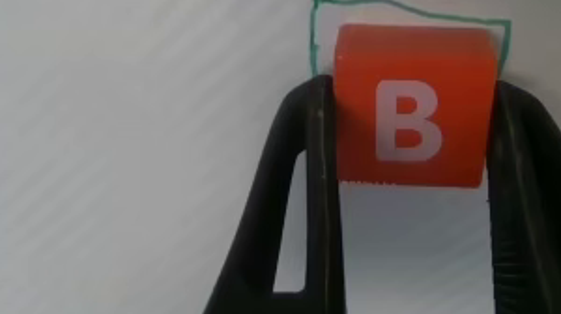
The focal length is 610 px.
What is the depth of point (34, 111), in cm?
13.6
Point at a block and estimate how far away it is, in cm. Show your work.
Position in the image: (414, 71)
Edges: (409, 184), (417, 26)
Apparent size = √((417 - 409)² + (184 - 26)²) = 158 px
True size ≈ 3.1 cm
Distance = focal length · true size / apparent size = 610 · 3.1 / 158 = 12.0 cm
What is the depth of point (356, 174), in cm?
12.0
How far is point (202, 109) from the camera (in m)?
0.134
